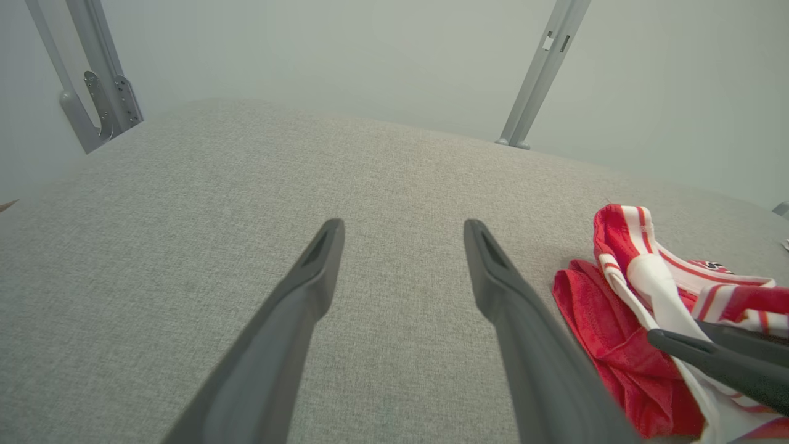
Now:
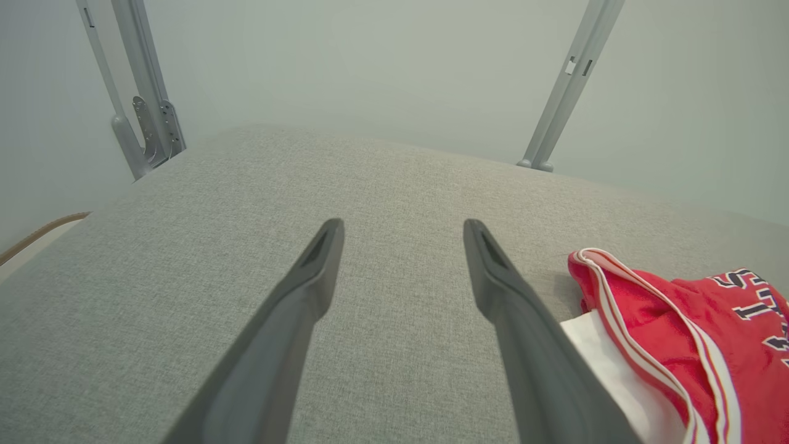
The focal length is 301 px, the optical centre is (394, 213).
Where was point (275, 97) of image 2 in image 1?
[241, 71]
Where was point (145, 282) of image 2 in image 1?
[81, 267]
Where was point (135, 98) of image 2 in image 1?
[87, 74]
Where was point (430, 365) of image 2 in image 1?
[395, 347]
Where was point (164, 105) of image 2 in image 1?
[120, 80]
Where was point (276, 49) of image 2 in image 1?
[239, 18]
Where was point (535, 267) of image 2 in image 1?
[507, 244]
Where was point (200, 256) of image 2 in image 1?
[143, 238]
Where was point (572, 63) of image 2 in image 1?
[549, 38]
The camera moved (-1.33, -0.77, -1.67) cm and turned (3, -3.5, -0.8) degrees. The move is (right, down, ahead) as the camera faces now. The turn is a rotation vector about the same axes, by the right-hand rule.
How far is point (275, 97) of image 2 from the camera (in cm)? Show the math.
In image 1: (241, 71)
Lens distortion: small
Corrected for the turn = (241, 71) rotated by (-3, 3.5, 0.8) degrees = (268, 92)
Shift in x = 268 - 275 = -7 px, too small to triangulate
Estimated depth: about 69.2 cm
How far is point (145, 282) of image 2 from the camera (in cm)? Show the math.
In image 1: (81, 267)
Lens distortion: too large to triangulate
Estimated depth: about 21.7 cm
